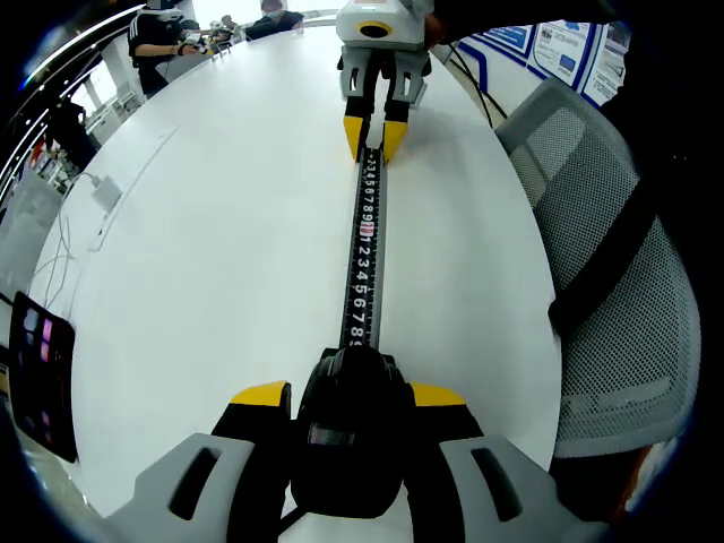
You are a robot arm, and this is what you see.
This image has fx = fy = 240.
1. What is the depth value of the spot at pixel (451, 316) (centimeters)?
17.9 centimeters.
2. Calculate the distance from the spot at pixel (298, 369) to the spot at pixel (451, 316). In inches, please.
4.9 inches.
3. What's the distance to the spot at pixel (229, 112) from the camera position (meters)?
0.318 meters.
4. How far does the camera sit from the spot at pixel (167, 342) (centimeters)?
16.1 centimeters.
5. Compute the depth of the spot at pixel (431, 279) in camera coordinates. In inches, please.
7.5 inches.
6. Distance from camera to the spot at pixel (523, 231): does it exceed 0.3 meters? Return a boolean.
False
